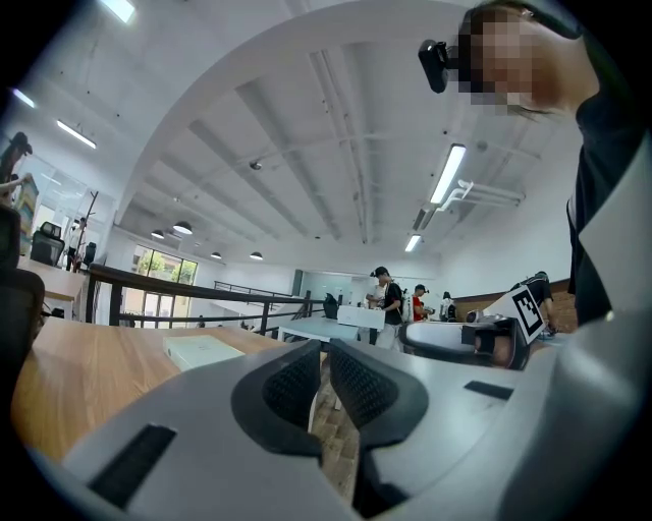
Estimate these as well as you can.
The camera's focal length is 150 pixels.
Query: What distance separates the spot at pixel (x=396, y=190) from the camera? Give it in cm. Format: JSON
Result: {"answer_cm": 315}
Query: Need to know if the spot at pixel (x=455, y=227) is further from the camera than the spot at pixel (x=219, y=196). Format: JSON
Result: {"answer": false}
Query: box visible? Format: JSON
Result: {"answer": true}
